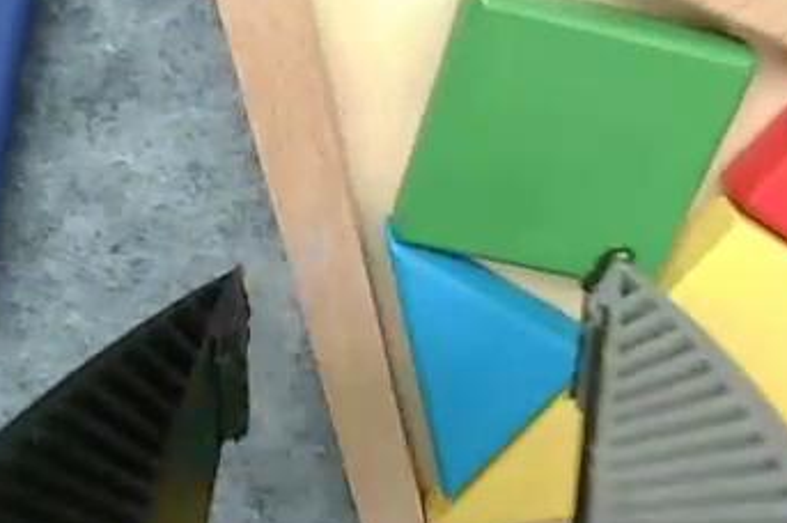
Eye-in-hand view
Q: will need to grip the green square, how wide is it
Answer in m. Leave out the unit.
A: 0.035
